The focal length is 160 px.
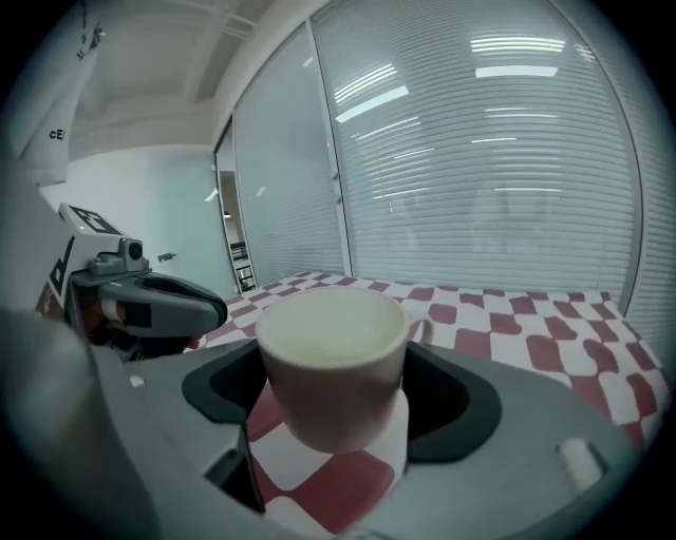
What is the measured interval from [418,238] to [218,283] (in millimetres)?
2507

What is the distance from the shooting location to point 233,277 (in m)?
2.150

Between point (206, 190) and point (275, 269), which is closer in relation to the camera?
point (275, 269)

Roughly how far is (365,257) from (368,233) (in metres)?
0.096

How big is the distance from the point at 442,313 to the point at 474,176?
38.6cm

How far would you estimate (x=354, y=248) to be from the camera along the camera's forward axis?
2.107 feet

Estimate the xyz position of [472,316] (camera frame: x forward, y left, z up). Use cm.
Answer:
(27.2, -28.9, -10.8)

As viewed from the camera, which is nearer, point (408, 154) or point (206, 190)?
point (408, 154)

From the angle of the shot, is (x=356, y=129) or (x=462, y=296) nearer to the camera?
(x=462, y=296)

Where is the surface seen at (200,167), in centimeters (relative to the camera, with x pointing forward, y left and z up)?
(159.5, 188.6, 137.3)

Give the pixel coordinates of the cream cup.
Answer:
(334, 360)

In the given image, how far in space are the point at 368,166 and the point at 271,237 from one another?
2.564 ft

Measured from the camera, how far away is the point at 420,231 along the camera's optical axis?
47.2 cm

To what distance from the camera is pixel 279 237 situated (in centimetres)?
97.9

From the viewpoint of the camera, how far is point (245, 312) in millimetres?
442

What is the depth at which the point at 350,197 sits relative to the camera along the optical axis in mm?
600

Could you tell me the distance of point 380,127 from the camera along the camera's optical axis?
443 millimetres

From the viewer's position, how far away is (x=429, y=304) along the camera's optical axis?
362mm
